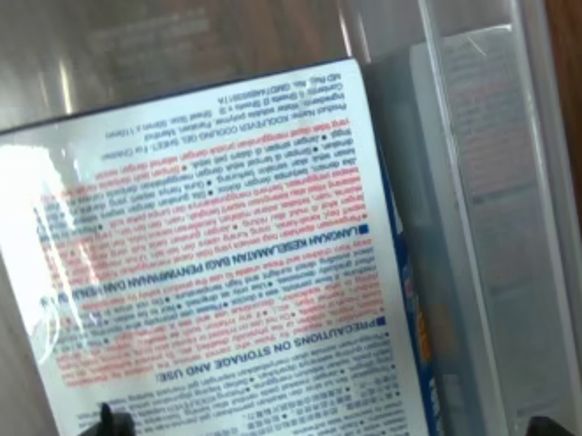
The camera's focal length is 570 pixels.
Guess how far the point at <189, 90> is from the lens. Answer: 17.6 centimeters
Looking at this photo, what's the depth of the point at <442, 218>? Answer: 18.4 centimeters
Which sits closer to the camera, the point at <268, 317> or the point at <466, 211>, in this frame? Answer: the point at <268, 317>
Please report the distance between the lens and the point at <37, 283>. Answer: 14.6 centimeters
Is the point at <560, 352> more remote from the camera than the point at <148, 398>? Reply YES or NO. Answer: YES
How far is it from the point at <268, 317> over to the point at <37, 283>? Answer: 5.8 centimeters
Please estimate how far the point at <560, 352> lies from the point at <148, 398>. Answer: 13.8 centimeters
